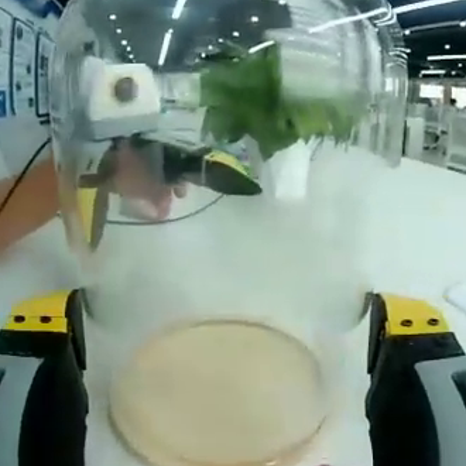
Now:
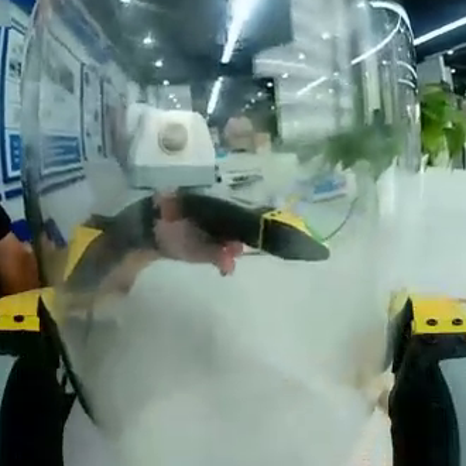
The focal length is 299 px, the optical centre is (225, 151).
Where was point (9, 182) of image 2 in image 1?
out of view
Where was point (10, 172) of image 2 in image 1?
out of view
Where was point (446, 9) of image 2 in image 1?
out of view
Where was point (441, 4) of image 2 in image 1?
out of view
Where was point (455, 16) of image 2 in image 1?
out of view
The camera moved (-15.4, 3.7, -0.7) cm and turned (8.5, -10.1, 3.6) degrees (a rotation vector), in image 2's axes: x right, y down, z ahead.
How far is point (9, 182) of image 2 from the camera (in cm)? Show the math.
Same point in image 1: out of view, so can't triangulate
Depth by eye ≈ 157.3 cm
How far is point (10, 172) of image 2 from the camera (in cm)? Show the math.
Same point in image 1: out of view, so can't triangulate
Depth by eye ≈ 160.5 cm
